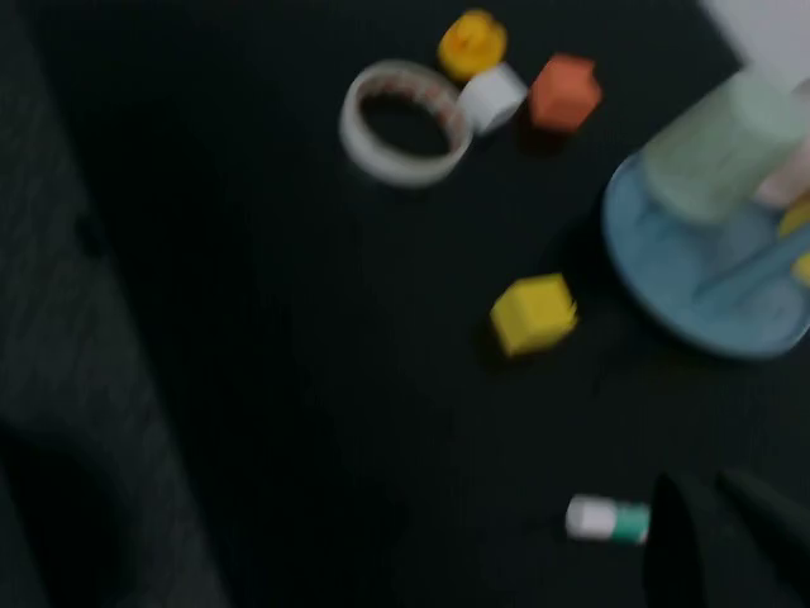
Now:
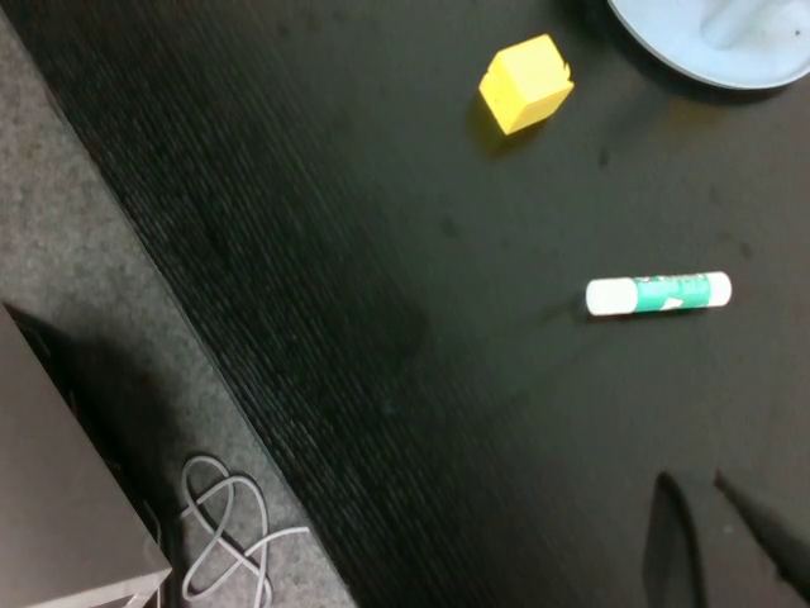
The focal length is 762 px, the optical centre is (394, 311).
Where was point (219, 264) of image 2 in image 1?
[229, 421]
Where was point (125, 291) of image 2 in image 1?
[102, 417]
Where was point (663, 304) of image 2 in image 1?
[638, 538]
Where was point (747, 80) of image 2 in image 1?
[728, 345]
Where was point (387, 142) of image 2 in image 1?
[404, 338]
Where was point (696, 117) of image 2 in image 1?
[681, 369]
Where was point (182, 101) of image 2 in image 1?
[230, 269]
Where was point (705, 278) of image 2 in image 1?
hidden
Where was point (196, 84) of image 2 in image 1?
[246, 256]
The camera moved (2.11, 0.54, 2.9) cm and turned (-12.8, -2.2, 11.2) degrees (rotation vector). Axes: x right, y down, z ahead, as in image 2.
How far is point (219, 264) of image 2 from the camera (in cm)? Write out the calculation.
In image 1: (229, 421)
Lens distortion: small
With the camera's turn undone = (229, 421) rotated by (12.8, 2.2, -11.2) degrees = (269, 277)
Shift in x = 269 − 219 = 50 px
Pixels from centre = 269 − 394 = -125 px
Depth = (focal length × move right − pixels from centre × move ahead) / shift = (762 × 2.11 − (-125) × 2.9) / 50 = (1607.82 − (-362.5)) / 50 = 1970.32 / 50 = 39.4 cm
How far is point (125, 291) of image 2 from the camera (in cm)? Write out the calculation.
In image 1: (102, 417)
Lens distortion: small
With the camera's turn undone = (102, 417) rotated by (12.8, 2.2, -11.2) degrees = (148, 297)
Shift in x = 148 − 125 = 23 px
Pixels from centre = 148 − 394 = -246 px
Depth = (focal length × move right − pixels from centre × move ahead) / shift = (762 × 2.11 − (-246) × 2.9) / 23 = (1607.82 − (-713.4)) / 23 = 2321.22 / 23 = 100.9 cm
